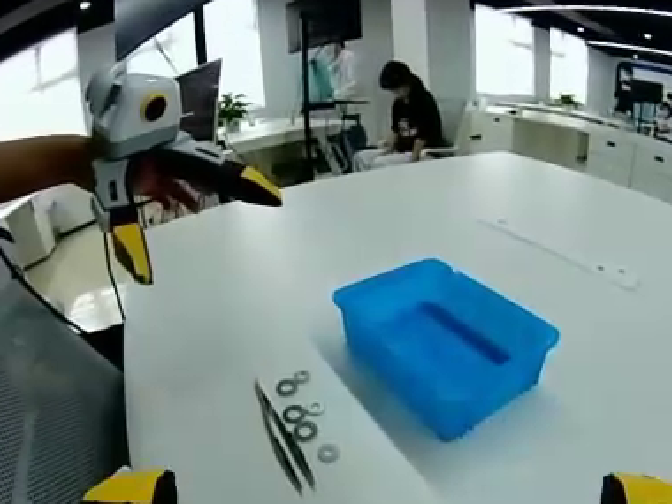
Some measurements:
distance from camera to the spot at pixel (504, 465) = 20.3 centimeters
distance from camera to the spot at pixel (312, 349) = 34.8 centimeters
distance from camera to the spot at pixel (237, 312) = 42.5 centimeters
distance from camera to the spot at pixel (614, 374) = 25.4 centimeters
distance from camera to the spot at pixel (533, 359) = 23.1 centimeters
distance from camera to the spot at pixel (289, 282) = 47.4 centimeters
